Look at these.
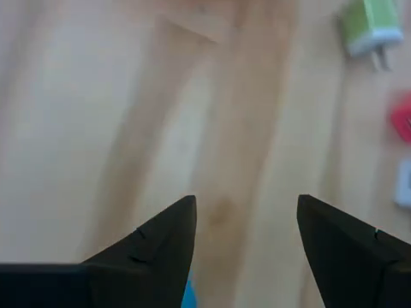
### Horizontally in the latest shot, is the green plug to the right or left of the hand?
Right

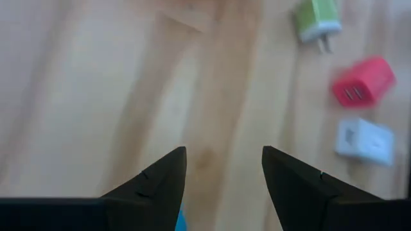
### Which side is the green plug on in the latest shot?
Right

